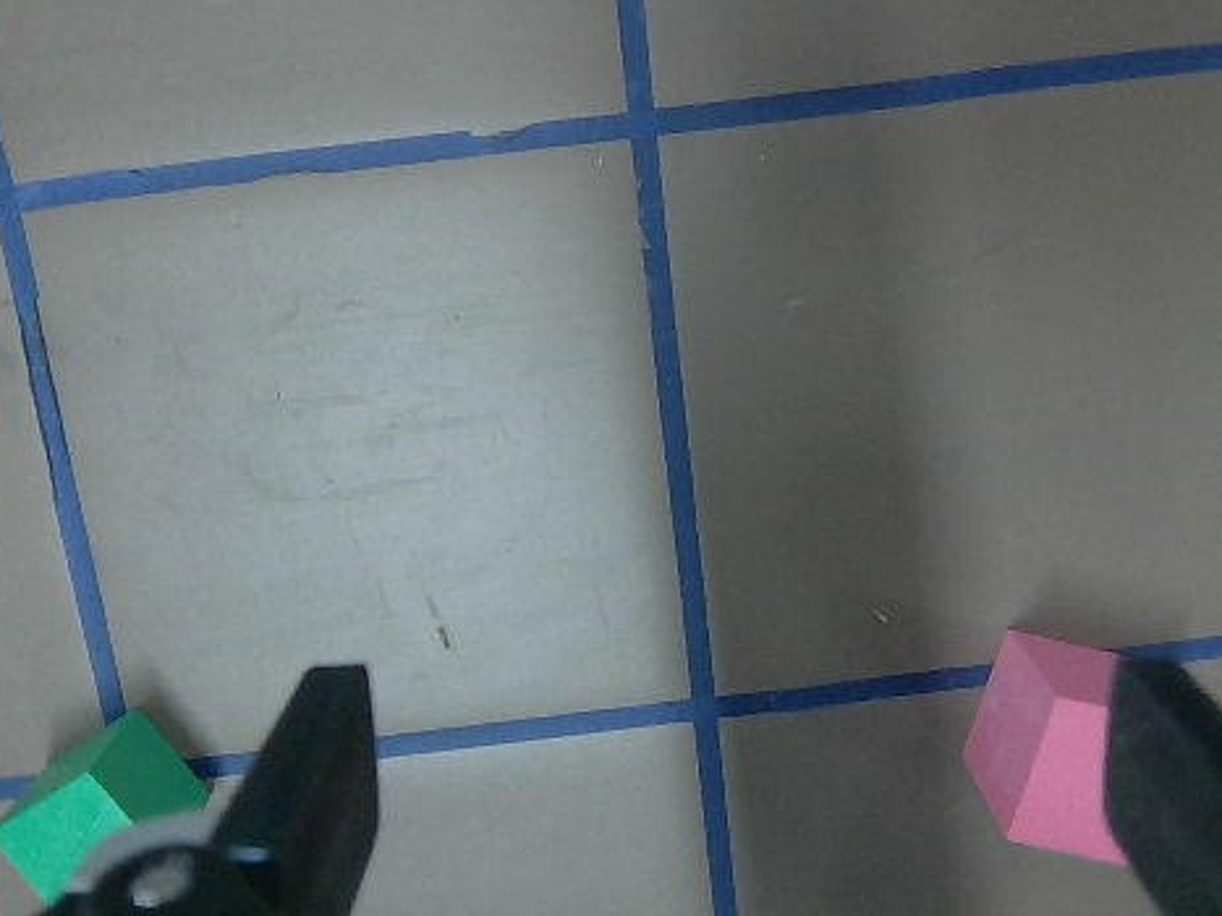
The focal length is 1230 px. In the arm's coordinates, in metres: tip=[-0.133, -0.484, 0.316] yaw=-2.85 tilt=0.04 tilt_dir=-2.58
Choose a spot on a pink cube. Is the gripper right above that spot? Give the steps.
Pink cube: at (1047, 741)
Where the gripper would land: (666, 330)
Error right in the picture ≈ 0.135 m
Error up in the picture ≈ -0.145 m
Picture right, in the arm's axes = (cos(yaw), sin(yaw)) = (cos(-2.85), sin(-2.85)) = (-0.958, -0.287)
Picture up, in the arm's axes = (-sin(yaw), cos(yaw)) = (0.287, -0.958)
Move = error right · picture right + error up · picture up = 0.135 · (-0.958, -0.287) + (-0.145) · (0.287, -0.958) = (-0.171, 0.100) m
Target = tip + move = (-0.133, -0.484) + (-0.171, 0.100) = (-0.304, -0.384) m
Distance to move = √((-0.171)² + 0.100²) = 0.198 m
Lined up (within 0.02 m)? 0.198 ≥ 0.02, so no
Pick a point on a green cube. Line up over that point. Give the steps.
Green cube: at (98, 799)
Where the gripper would land: (666, 330)
Error right in the picture ≈ -0.214 m
Error up in the picture ≈ -0.163 m
Picture right, in the arm's axes = (cos(yaw), sin(yaw)) = (cos(-2.85), sin(-2.85)) = (-0.958, -0.287)
Picture up, in the arm's axes = (-sin(yaw), cos(yaw)) = (0.287, -0.958)
Move = error right · picture right + error up · picture up = -0.214 · (-0.958, -0.287) + (-0.163) · (0.287, -0.958) = (0.158, 0.218) m
Target = tip + move = (-0.133, -0.484) + (0.158, 0.218) = (0.025, -0.266) m
Distance to move = √(0.158² + 0.218²) = 0.269 m
Lined up to begin with (within 0.02 m)? 0.269 ≥ 0.02, so no
